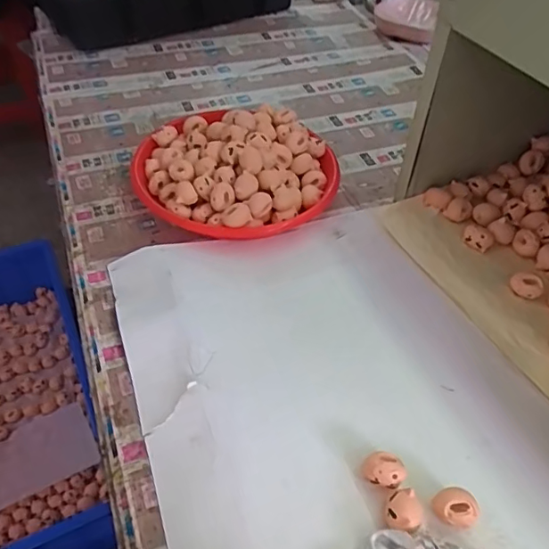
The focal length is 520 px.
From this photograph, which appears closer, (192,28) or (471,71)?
(471,71)

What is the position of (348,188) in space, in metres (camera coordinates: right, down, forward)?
(0.090, -0.105, 0.635)

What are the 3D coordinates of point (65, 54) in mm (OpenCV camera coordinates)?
(-340, -357, 847)

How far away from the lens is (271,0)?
95.9 cm

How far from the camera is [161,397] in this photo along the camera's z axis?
0.43m

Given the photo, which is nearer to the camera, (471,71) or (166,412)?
(166,412)

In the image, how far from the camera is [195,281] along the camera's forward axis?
20.17 inches

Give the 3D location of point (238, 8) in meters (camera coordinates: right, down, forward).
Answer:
(-0.065, -0.478, 0.937)

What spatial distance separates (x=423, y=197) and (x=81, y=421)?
740mm

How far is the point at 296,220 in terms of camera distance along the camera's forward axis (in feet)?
1.84

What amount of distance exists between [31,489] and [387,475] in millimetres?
750

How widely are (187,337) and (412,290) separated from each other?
0.746 ft

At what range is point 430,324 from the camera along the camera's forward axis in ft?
1.64

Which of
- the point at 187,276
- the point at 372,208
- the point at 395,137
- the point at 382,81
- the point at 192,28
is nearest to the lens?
the point at 187,276

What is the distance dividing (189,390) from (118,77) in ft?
1.91

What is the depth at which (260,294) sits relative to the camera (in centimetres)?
51.1

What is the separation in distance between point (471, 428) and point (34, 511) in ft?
2.52

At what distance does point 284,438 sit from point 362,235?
25.2 centimetres

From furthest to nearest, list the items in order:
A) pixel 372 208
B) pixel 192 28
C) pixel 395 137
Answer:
pixel 192 28 > pixel 395 137 > pixel 372 208

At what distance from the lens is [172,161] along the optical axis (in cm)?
59.7

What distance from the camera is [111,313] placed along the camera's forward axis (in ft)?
1.61

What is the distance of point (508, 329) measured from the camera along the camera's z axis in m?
0.50
